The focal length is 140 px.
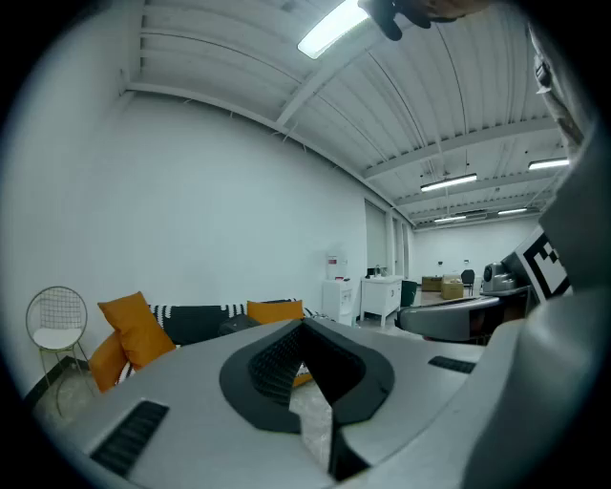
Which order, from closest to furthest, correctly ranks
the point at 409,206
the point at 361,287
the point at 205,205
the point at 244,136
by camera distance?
the point at 205,205 < the point at 244,136 < the point at 361,287 < the point at 409,206

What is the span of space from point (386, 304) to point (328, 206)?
1.840m

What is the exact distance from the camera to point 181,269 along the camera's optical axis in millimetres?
970

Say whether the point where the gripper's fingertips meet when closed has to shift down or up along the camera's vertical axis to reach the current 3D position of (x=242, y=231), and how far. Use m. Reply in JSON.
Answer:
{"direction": "up", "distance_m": 0.183}

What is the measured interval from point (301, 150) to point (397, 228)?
392.3cm

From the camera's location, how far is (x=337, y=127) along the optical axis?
162.4 centimetres

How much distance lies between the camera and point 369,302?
229.2 cm

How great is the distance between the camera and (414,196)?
3.208 m

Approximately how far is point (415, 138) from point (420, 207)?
124.06 inches

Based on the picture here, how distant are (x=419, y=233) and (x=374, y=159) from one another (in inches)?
164.85

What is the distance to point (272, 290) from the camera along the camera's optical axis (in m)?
1.453

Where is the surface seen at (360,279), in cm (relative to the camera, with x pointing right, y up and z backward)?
(97.4, -61.2, -243.4)

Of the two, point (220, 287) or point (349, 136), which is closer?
point (220, 287)

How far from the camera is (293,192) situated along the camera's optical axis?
5.677 ft

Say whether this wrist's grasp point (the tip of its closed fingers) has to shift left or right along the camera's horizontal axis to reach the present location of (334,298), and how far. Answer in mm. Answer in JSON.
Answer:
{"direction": "right", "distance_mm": 346}

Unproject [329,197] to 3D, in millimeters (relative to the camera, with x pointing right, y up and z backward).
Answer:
(374, 737, -2141)

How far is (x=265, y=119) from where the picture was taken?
1.361 meters

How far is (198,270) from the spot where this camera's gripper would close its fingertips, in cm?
132.8

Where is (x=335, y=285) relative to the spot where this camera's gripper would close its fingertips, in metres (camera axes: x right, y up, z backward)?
(0.355, -0.434, -1.582)

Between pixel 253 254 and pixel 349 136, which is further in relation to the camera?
pixel 349 136

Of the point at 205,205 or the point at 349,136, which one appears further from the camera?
the point at 349,136

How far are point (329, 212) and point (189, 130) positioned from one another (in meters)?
2.026

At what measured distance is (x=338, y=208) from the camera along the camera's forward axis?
224.0 centimetres

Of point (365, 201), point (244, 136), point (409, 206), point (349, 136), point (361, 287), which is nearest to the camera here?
point (244, 136)

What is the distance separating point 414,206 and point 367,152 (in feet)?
10.145

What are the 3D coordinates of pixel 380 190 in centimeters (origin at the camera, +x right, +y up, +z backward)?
(172.4, 125.7, -299.1)

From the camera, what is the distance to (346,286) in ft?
5.558
